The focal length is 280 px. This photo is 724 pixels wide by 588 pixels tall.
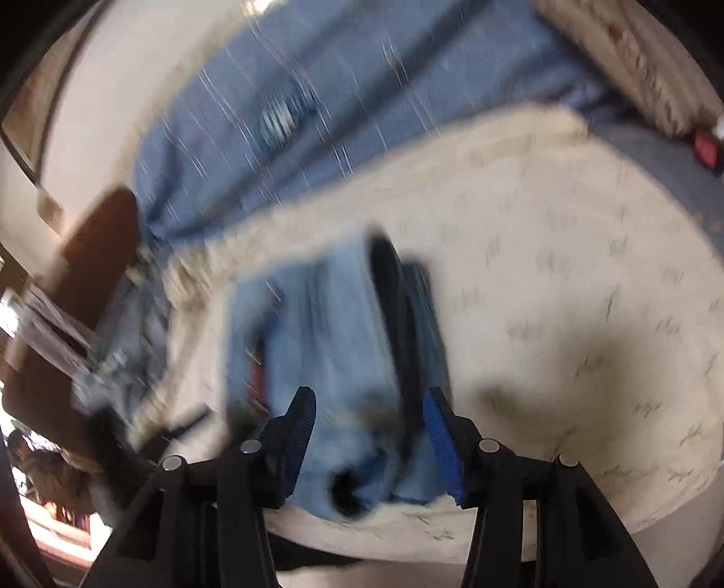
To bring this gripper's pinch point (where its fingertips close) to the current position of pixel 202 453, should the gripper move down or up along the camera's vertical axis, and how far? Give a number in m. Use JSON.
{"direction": "down", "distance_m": 0.120}

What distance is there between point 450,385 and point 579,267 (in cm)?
11.7

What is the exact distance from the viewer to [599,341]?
115 mm

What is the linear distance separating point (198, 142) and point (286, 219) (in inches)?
12.11

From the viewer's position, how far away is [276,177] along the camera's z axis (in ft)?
1.43

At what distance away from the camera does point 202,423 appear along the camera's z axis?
0.751ft

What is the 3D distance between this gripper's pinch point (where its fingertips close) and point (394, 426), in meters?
0.02

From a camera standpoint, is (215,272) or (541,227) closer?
(541,227)

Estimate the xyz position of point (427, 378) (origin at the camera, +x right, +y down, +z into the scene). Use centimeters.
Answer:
(3.7, 3.6, 16.0)

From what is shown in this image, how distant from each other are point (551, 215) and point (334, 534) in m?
0.29

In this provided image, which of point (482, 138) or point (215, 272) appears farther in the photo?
point (215, 272)

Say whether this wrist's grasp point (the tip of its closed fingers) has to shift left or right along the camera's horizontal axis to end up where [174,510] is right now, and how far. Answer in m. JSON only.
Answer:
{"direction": "left", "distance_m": 0.051}

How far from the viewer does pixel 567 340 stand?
12.9cm

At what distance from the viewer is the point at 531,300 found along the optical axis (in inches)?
6.05

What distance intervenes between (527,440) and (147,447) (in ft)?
0.94

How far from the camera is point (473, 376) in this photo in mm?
154

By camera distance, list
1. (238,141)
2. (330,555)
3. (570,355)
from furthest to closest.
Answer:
(238,141)
(330,555)
(570,355)

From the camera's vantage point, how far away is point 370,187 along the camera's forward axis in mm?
345

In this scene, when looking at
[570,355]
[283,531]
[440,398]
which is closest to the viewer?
[440,398]

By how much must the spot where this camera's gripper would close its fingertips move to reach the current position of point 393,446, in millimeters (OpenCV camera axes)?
(14, 29, 2)

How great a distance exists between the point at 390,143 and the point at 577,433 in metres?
0.42

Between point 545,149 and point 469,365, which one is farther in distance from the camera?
point 545,149

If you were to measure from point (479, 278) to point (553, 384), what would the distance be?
92 millimetres

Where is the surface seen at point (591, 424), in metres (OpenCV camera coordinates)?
(0.117, 0.055, 0.100)

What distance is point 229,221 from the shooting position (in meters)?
0.52

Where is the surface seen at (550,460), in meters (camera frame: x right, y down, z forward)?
(0.095, 0.073, 0.106)

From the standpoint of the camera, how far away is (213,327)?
0.40 meters
